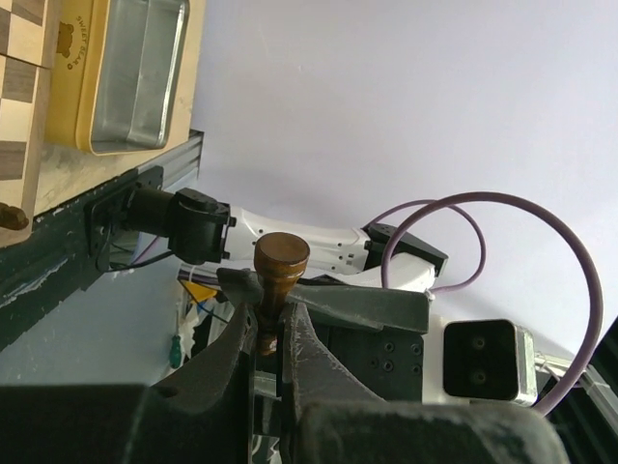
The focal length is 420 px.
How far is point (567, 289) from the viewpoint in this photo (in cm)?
86.4

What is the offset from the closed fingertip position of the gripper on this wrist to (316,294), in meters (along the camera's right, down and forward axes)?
(0.015, 0.001, 0.035)

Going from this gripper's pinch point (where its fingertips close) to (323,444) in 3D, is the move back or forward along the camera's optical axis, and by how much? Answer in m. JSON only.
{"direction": "back", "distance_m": 0.117}

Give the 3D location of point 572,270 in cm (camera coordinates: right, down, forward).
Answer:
(53.2, 7.7, 84.8)

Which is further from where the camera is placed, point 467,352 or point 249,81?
point 249,81

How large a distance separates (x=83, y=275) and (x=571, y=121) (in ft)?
2.636

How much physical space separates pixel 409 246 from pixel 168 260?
483 mm

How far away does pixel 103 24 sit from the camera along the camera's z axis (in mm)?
327

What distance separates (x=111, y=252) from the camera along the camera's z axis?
54.2cm

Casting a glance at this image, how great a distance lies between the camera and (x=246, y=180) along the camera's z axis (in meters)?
0.838

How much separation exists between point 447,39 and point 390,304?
63.5cm

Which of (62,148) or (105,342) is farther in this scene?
(105,342)

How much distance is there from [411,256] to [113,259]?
0.398m

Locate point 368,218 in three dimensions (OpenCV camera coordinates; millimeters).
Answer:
(118, -26, 839)

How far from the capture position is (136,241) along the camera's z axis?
614 mm

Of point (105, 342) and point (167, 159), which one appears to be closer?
point (105, 342)

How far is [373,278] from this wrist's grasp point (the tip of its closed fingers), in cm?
31.7

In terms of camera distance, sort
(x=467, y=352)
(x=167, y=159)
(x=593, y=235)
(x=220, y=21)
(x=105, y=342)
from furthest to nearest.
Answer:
(x=593, y=235)
(x=220, y=21)
(x=167, y=159)
(x=105, y=342)
(x=467, y=352)

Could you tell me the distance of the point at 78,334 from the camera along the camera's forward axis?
516 millimetres

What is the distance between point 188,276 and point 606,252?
33.51 inches

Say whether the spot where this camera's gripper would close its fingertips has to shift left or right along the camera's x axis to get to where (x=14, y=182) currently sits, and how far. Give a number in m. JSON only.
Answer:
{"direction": "left", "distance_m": 0.219}

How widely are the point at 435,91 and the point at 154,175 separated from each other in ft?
1.629

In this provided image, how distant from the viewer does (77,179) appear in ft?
1.462

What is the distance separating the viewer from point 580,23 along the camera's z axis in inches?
26.45

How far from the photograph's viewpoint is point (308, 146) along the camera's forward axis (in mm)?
797

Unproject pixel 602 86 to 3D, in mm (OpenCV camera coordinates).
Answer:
(490, -243, 703)

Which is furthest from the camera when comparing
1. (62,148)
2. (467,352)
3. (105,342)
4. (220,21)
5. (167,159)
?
(220,21)
